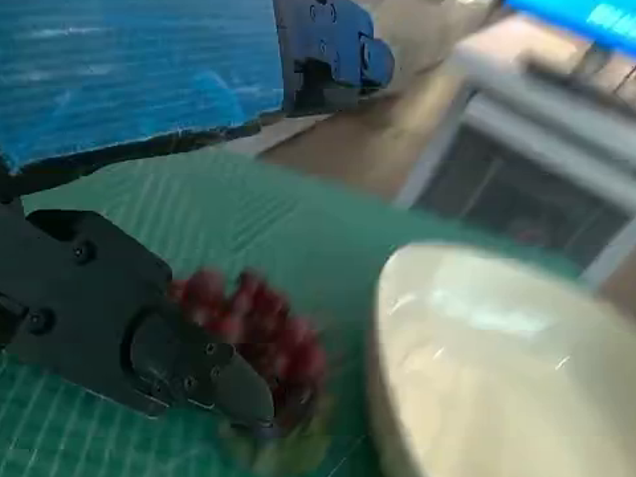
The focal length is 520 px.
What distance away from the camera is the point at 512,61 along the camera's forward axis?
130.3 cm

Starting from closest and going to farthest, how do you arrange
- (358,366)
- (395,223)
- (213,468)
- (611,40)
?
(213,468), (358,366), (395,223), (611,40)

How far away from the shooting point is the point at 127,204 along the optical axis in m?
0.361

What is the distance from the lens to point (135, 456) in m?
0.227

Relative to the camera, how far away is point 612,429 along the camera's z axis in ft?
1.163

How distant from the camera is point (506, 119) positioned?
132.7cm

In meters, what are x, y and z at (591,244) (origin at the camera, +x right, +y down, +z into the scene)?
(0.756, 0.016, 1.470)

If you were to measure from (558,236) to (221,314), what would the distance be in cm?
143.9

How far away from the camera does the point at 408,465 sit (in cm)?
23.2

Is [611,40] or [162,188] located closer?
[162,188]

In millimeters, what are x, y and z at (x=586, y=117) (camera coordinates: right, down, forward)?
(635, -288, 1247)

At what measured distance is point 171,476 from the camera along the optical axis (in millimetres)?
227

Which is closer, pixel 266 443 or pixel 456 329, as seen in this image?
pixel 266 443

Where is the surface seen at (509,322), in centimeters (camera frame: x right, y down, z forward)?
(13.8, 6.1, 38.5)

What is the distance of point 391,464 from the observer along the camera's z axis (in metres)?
0.246

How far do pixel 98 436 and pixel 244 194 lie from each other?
0.806 feet

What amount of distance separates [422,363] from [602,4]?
3.951 ft

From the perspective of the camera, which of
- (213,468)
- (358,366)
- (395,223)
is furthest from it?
(395,223)

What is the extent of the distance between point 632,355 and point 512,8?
113.9cm

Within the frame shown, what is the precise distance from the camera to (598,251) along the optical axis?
57.99 inches

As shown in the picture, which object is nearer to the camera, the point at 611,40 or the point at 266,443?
the point at 266,443

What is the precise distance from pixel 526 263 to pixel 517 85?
0.859 m

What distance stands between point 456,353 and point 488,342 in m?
0.028
